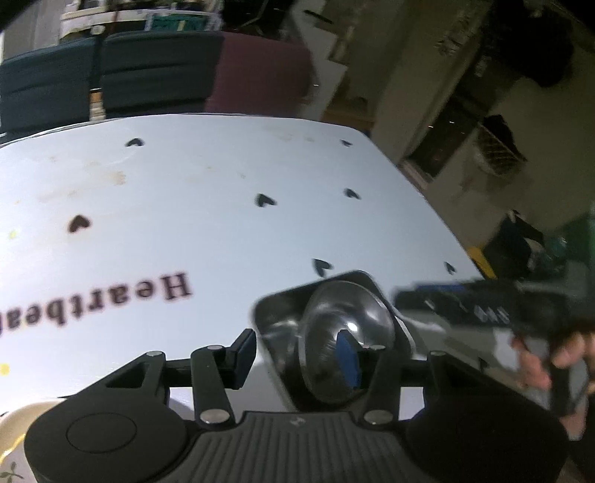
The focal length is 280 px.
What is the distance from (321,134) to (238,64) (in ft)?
4.109

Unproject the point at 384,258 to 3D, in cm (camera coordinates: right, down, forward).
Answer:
(11.6, -1.9, 35.8)

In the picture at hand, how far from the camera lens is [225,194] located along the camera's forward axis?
318 millimetres

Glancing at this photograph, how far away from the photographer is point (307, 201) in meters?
0.366

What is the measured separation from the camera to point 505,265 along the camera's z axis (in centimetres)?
136.5

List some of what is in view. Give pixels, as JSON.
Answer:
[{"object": "square tray", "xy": [277, 316]}, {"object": "steel bowl", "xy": [323, 323]}]

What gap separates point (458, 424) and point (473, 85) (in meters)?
2.484

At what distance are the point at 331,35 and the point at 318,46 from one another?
14.5 cm

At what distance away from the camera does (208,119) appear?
41.1 centimetres

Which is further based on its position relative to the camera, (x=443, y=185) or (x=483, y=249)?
(x=443, y=185)

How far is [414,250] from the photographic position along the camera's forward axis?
15.57 inches

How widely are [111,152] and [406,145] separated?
245.0 cm

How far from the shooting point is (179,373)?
0.266 feet

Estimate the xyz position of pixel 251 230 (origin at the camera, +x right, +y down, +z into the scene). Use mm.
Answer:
(-50, -45, 300)

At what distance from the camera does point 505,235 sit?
1.332 meters

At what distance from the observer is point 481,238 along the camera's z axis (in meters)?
1.800

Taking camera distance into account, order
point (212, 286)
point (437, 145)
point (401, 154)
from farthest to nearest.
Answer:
point (401, 154) → point (437, 145) → point (212, 286)
